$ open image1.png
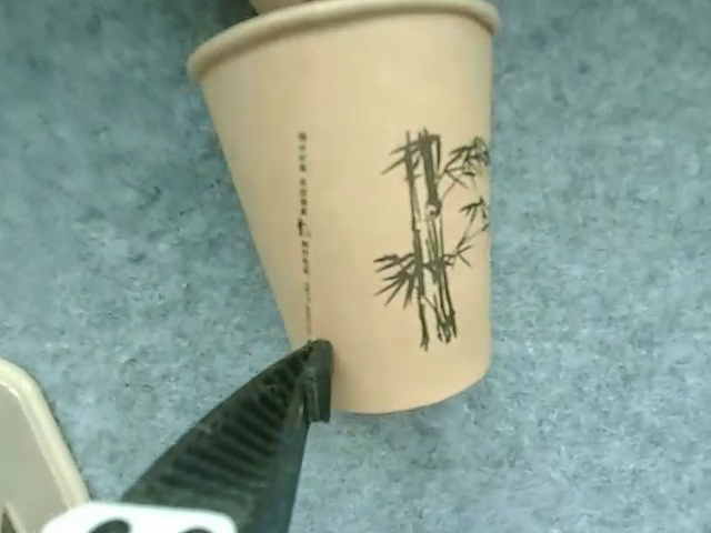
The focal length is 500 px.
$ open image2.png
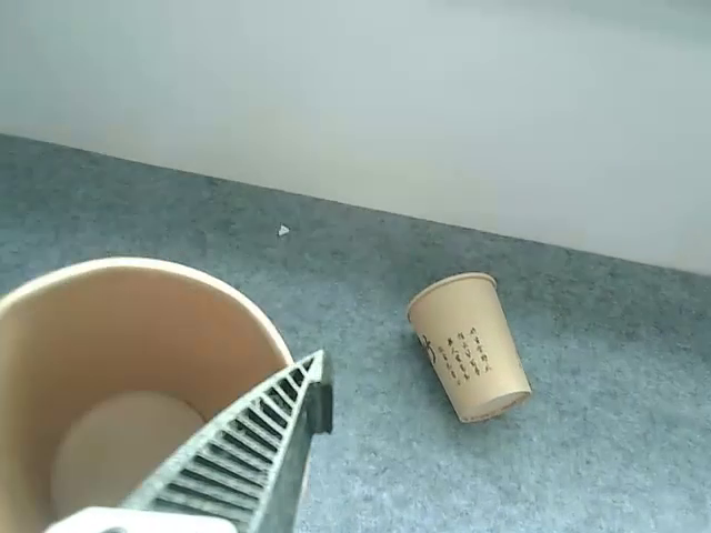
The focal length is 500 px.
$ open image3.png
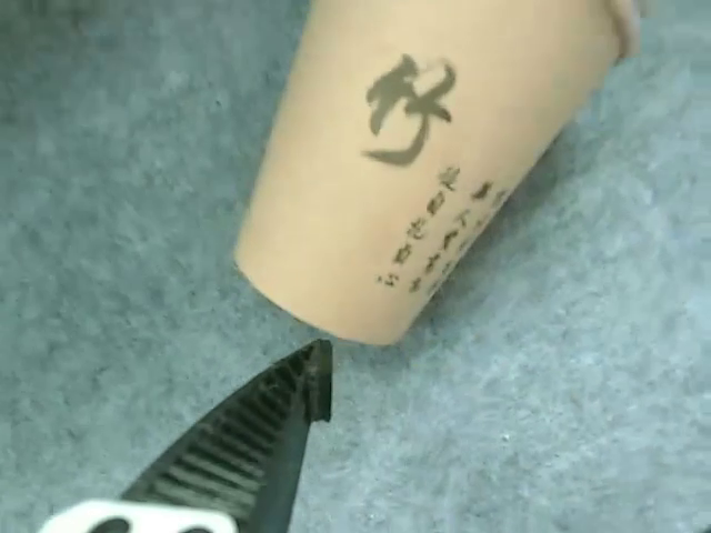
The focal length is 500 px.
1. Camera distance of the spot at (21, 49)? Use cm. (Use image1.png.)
16.4 centimetres
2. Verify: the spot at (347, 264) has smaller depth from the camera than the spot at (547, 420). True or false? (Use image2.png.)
false
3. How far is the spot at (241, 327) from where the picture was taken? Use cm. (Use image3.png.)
18.8 centimetres
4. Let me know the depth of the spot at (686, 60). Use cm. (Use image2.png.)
36.3 centimetres
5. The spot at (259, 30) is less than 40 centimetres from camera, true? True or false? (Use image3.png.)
true
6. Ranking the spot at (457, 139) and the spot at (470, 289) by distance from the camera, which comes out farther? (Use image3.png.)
the spot at (470, 289)
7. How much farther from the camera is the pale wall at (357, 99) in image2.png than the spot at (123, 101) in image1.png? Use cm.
28.8 centimetres
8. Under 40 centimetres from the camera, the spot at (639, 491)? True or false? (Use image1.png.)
true
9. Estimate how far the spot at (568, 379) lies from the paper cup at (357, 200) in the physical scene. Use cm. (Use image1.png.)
11.1 centimetres
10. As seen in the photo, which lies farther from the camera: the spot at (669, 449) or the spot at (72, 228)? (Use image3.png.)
the spot at (72, 228)
